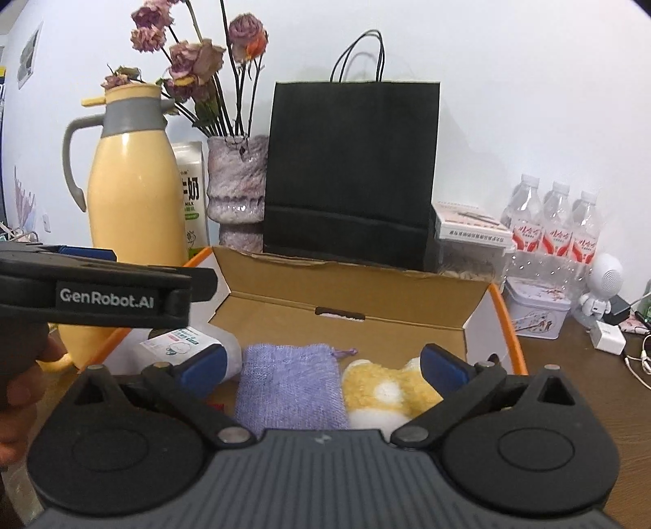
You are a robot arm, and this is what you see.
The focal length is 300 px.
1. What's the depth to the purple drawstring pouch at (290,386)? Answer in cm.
around 23.1 cm
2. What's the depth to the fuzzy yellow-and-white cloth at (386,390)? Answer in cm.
around 19.2 cm
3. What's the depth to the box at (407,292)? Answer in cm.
around 31.7 cm
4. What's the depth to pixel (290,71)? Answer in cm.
around 47.0 cm
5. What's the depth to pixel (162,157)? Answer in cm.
around 31.2 cm
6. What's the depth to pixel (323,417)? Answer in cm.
around 18.1 cm
